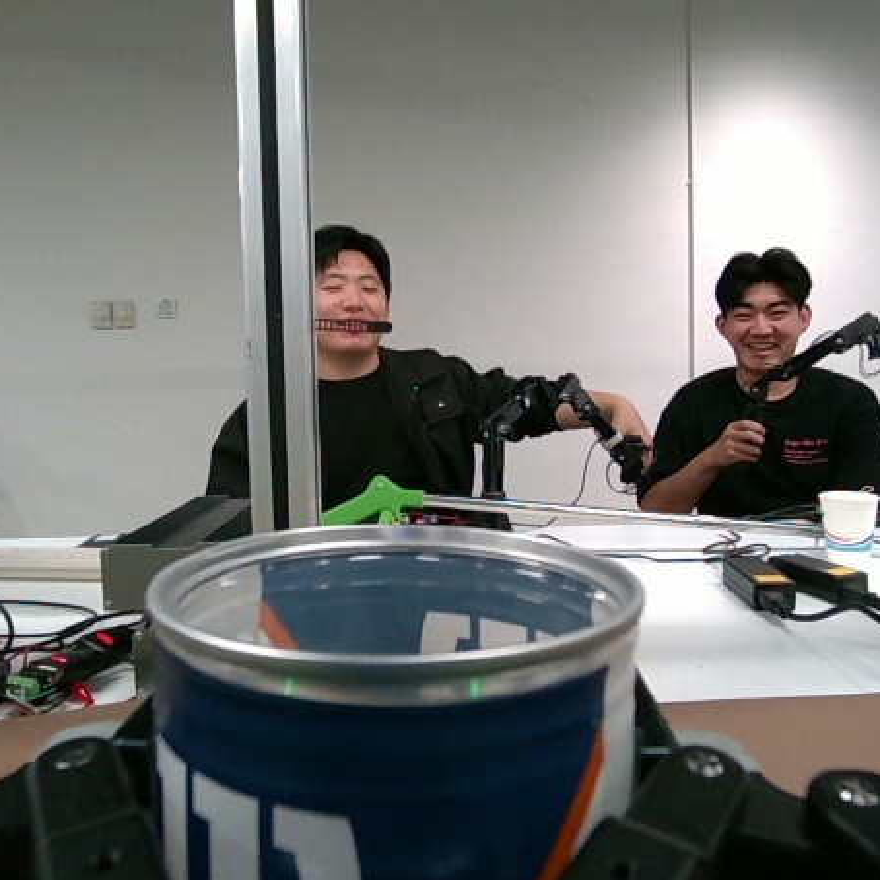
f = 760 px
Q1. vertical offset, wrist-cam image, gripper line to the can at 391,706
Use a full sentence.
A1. Relative to where the jaws point in the wrist view, the can at 391,706 is 1.3 inches up.

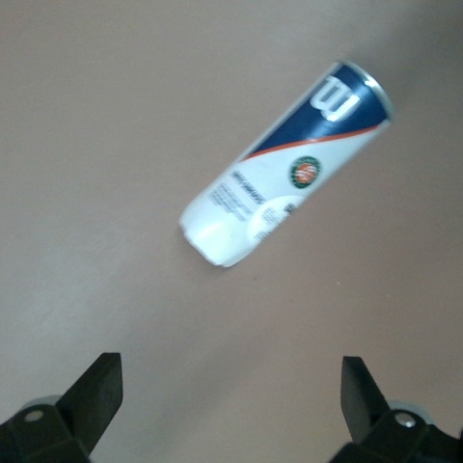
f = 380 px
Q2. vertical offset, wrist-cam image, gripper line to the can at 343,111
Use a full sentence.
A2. Relative to where the jaws point in the wrist view, the can at 343,111 is 6.0 inches up.

